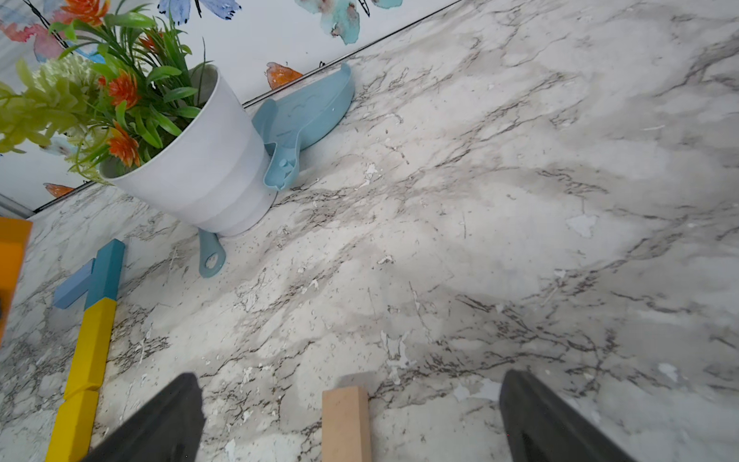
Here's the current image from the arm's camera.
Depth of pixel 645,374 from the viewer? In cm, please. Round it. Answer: 16cm
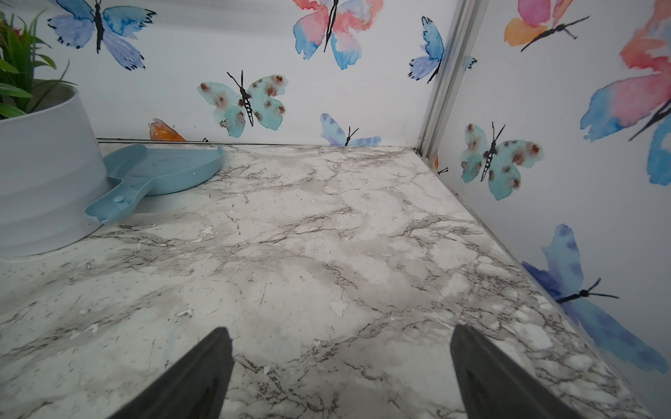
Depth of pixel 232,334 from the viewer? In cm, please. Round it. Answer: 18cm
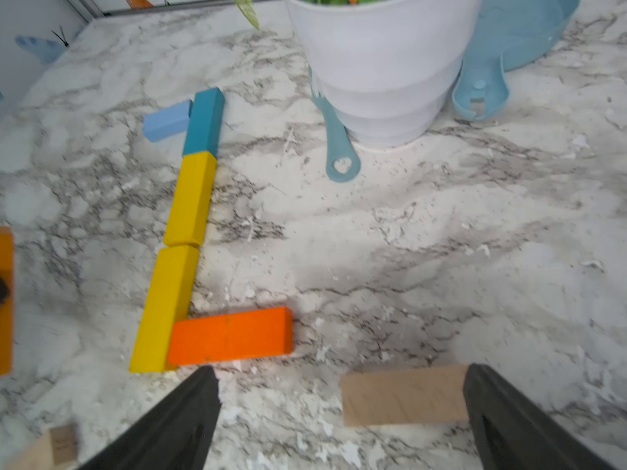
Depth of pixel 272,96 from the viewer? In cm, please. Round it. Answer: 30cm
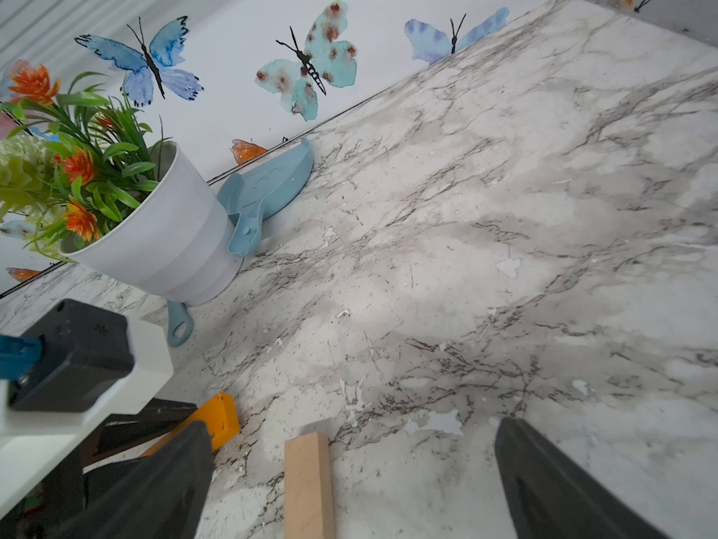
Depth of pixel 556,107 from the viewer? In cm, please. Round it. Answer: 28cm
